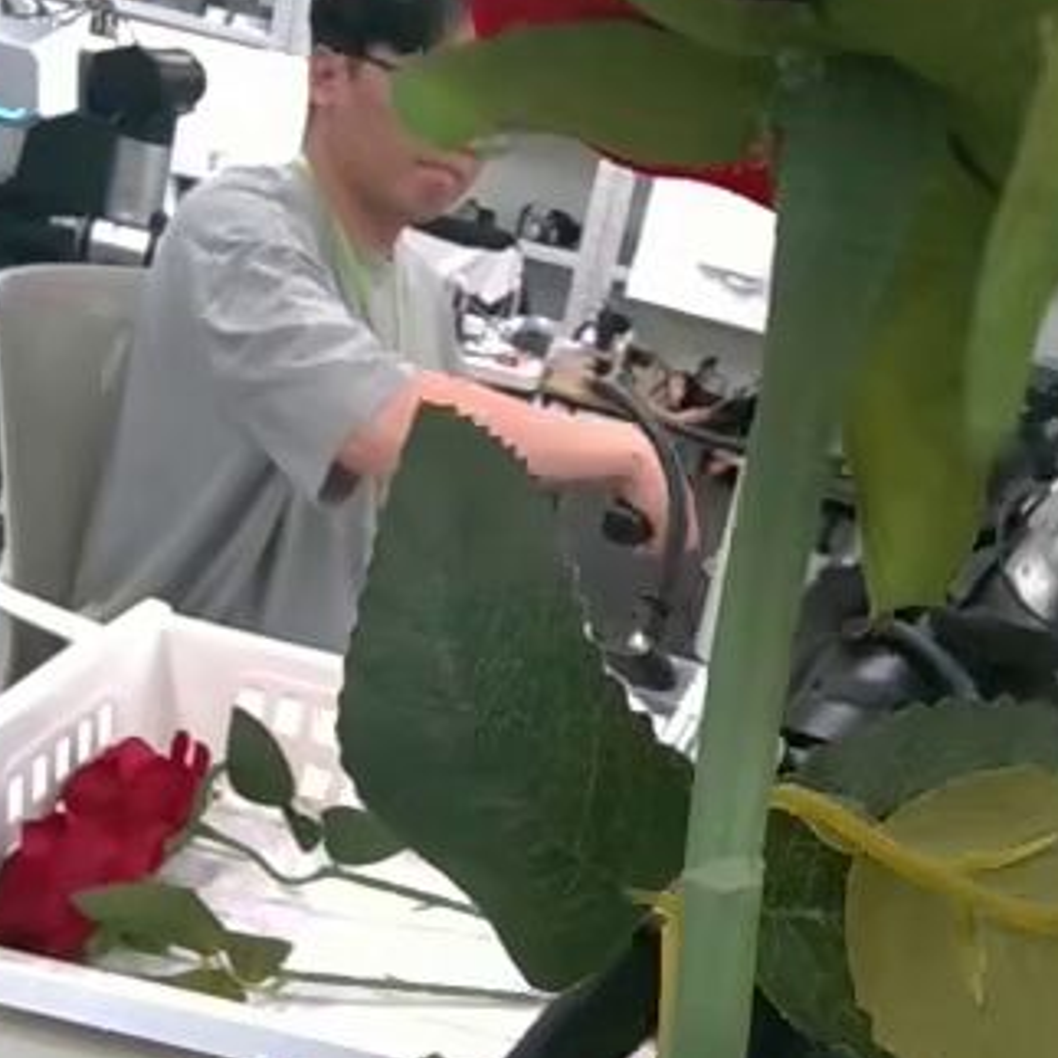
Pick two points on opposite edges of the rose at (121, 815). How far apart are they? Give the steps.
Actual size ≈ 13.9 cm
Edges: (5, 942), (189, 742)
Size in pixels = √((189 − 5)² + (942 − 742)²) = 272 px
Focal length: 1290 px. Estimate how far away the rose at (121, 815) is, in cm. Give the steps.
Depth = focal length × actual size ÷ size in pixels = 1290 × 13.9 ÷ 272 = 65.9 cm
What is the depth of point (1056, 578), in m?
0.406
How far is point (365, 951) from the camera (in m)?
0.704
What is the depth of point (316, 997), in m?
0.652
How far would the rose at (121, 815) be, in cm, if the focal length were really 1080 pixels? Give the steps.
Depth = focal length × actual size ÷ size in pixels = 1080 × 13.9 ÷ 272 = 55.2 cm
